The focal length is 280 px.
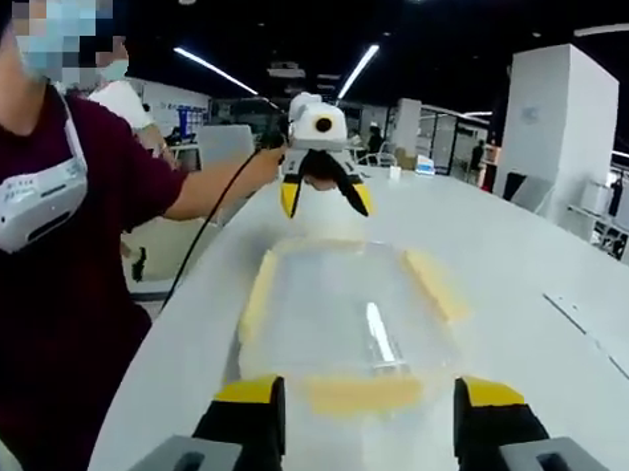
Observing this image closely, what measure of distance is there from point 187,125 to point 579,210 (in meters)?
7.912

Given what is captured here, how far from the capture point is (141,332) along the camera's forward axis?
380mm

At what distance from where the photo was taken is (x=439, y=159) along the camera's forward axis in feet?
20.397

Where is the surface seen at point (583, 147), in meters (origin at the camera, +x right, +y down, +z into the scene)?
(2.639, -1.013, 1.768)

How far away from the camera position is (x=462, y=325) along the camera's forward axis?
288 millimetres

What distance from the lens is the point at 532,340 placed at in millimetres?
248

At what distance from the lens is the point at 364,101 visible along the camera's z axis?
19.981ft

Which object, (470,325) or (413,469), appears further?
(470,325)

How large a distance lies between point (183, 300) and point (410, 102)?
22.070 ft

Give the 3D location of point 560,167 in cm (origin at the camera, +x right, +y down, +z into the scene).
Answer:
(231.2, -74.2, 188.5)

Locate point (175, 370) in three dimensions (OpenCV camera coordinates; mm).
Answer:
(-135, 119, 217)

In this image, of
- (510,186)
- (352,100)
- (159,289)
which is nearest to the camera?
(159,289)

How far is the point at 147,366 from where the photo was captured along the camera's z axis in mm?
215

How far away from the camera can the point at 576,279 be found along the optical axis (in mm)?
398

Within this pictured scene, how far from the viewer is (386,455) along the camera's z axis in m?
0.147

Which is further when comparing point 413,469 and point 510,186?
point 510,186

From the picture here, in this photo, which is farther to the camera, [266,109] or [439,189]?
[266,109]

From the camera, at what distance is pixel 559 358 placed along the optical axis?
0.210 m

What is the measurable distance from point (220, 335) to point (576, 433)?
1.200 ft

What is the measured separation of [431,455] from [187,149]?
21.222 feet

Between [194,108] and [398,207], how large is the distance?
7.525m

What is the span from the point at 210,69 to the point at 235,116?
1.686m

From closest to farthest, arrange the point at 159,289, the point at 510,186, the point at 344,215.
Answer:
the point at 159,289 < the point at 344,215 < the point at 510,186
